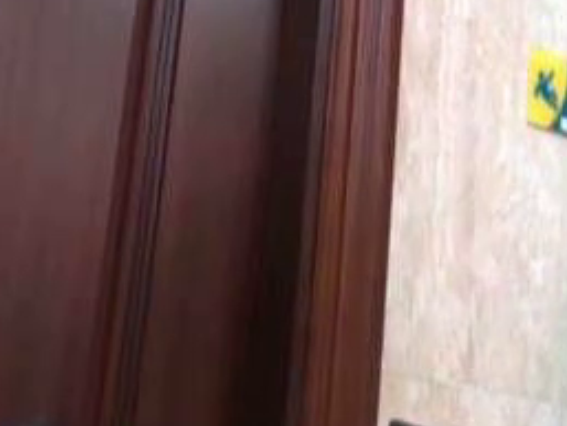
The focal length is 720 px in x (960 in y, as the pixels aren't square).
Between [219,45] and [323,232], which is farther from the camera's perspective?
[219,45]

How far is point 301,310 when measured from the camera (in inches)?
25.99

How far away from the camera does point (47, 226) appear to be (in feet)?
2.16

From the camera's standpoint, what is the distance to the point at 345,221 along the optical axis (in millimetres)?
654

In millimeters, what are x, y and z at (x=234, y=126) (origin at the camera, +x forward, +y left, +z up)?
(739, 51, 67)

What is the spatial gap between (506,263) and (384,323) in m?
0.15

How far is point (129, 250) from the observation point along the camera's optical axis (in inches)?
26.96

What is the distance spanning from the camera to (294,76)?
2.421ft

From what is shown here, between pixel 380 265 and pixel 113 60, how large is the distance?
301 millimetres

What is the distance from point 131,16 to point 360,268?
0.30 m

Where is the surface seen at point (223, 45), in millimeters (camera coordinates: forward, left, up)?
(748, 63, 132)

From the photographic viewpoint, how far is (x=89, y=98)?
0.69m

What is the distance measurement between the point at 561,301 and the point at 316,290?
25.7 centimetres

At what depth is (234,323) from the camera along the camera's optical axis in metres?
0.71

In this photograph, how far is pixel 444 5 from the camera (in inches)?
29.10

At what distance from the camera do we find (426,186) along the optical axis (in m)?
0.70

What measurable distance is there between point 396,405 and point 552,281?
0.20 metres

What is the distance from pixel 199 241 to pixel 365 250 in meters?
0.17

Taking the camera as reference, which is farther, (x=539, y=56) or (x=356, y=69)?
(x=539, y=56)

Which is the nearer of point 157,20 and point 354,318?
point 354,318

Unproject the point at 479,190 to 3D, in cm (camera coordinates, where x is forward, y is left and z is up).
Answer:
(72.4, -18.8, 1.6)
